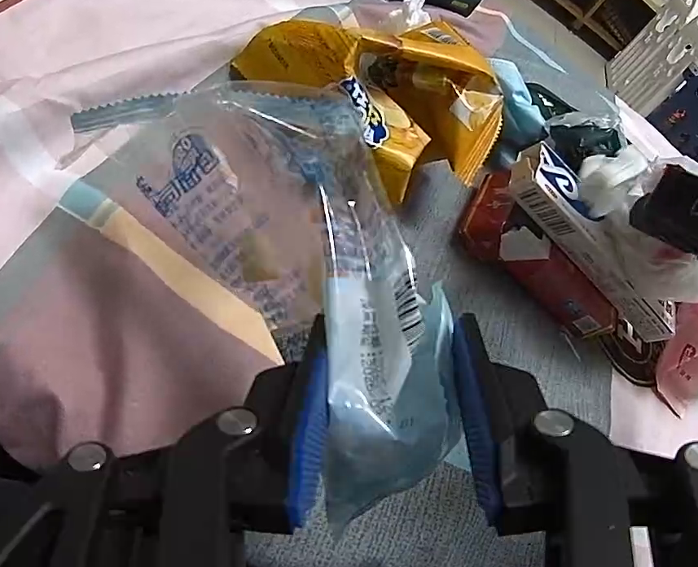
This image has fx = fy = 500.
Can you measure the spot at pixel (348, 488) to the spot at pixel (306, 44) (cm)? 19.3 cm
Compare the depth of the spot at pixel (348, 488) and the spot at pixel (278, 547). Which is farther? the spot at pixel (278, 547)
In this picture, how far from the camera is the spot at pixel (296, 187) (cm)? 11.5 cm
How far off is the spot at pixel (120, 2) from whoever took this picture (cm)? 22.9 cm
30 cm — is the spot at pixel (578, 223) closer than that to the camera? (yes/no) yes
